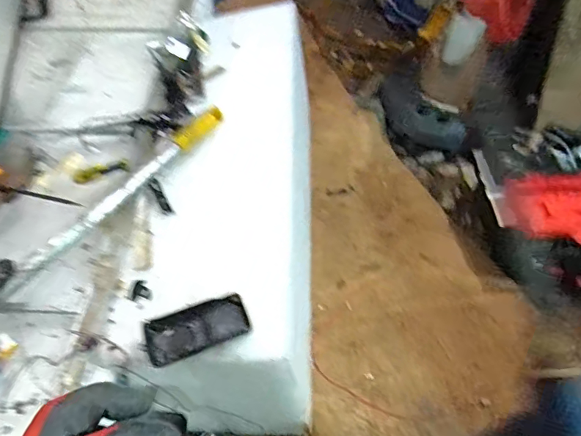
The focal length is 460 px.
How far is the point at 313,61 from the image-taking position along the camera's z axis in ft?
4.720

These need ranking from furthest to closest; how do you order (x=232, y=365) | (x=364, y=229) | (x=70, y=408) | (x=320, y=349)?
(x=364, y=229) → (x=320, y=349) → (x=232, y=365) → (x=70, y=408)

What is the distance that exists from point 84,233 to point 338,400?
0.483 m

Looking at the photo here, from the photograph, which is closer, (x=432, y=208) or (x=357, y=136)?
(x=432, y=208)

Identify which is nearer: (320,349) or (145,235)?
(145,235)

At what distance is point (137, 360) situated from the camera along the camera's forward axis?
509 millimetres

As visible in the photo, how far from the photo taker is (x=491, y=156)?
954 millimetres

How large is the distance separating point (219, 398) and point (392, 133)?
2.904 feet

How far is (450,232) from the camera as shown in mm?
1036

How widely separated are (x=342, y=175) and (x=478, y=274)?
36.5 centimetres

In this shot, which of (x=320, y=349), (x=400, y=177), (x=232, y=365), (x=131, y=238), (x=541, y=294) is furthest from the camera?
(x=400, y=177)

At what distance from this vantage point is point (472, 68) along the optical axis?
1112mm

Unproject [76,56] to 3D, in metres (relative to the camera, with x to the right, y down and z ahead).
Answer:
(-0.441, -0.334, 0.907)

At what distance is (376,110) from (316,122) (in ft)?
0.600

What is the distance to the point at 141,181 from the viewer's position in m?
0.642

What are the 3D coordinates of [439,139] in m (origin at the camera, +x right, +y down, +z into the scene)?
(0.363, -0.193, 1.197)

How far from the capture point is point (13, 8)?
1018 mm

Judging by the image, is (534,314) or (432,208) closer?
(534,314)

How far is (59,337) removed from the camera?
503 mm

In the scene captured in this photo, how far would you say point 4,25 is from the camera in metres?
1.010

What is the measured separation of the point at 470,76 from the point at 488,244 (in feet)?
1.305

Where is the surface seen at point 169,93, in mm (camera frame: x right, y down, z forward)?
(-218, -224, 810)

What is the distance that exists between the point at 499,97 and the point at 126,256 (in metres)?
0.905
